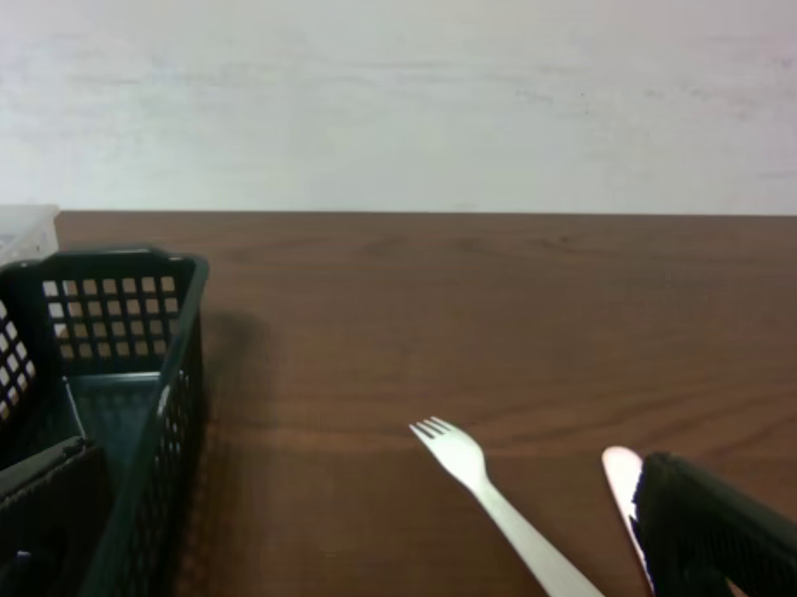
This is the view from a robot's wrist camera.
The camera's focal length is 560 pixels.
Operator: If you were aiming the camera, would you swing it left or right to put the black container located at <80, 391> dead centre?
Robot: left
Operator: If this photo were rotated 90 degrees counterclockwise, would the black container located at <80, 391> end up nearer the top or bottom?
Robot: bottom
